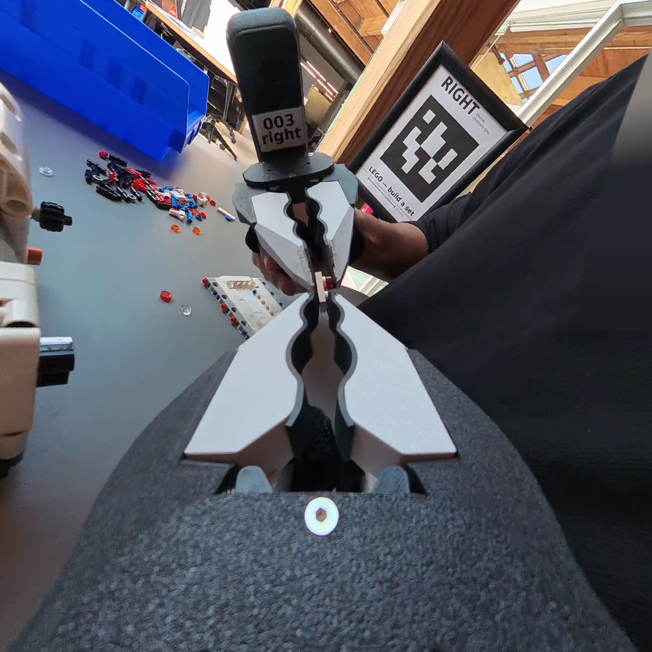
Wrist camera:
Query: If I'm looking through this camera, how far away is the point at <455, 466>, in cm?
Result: 6.2 cm
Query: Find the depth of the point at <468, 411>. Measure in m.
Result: 0.075 m
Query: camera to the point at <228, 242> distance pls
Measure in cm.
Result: 33.3 cm
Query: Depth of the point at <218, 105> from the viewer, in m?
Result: 2.649 m
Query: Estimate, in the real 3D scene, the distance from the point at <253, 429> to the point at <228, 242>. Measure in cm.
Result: 31.0 cm
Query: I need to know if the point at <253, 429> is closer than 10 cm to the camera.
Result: yes
